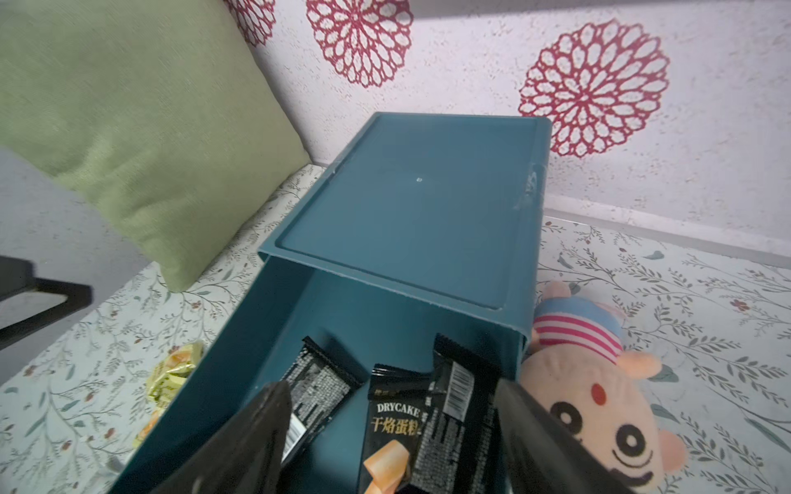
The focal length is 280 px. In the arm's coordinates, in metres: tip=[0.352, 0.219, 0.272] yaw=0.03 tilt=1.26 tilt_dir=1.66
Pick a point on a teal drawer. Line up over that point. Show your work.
Teal drawer: at (411, 205)
Where the gripper would land: (419, 451)
Gap right in the image ≈ 0.007 m, ignoring height (the point only appears left of the landing spot because of the viewpoint)
Gap up in the image ≈ 0.144 m
Image right, in the arm's axes = (cos(yaw), sin(yaw)) = (cos(0.03), sin(0.03)) = (1.000, 0.030)
Image up, in the arm's axes = (-sin(yaw), cos(yaw)) = (-0.030, 1.000)
Move = gap right × image right + gap up × image up = 0.007 × (1.000, 0.030) + 0.144 × (-0.030, 1.000) = (0.003, 0.144) m
Target = tip + move = (0.352, 0.219) + (0.003, 0.144) = (0.355, 0.363) m
Length of the move = √(0.003² + 0.144²) = 0.144 m
Lined up already (within 0.02 m)? 0.144 ≥ 0.02, so no
